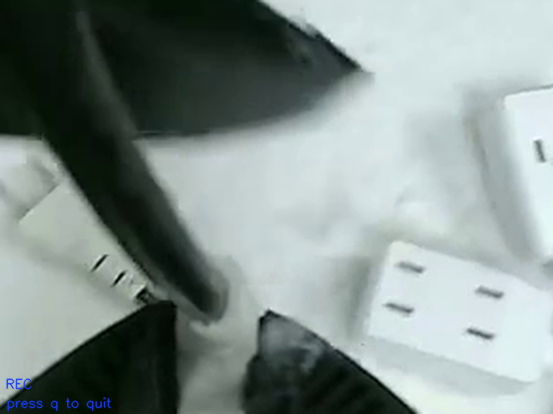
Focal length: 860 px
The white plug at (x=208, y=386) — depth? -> Approximately 12.6cm.
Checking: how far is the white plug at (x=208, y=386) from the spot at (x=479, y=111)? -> Looks like 19.5cm.
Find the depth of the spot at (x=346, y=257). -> 26.0cm or so.
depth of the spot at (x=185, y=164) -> Maybe 27.0cm.
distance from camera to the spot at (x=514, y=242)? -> It's roughly 25.8cm from the lens.
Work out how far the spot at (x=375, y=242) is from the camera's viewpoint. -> Maybe 26.4cm.
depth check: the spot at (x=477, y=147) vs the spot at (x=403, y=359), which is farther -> The spot at (x=477, y=147) is more distant.
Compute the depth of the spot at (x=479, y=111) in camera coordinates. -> 29.4cm.
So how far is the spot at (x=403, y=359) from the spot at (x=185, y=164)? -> Roughly 9.0cm in a straight line.
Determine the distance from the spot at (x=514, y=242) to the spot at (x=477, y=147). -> 4.2cm or so.
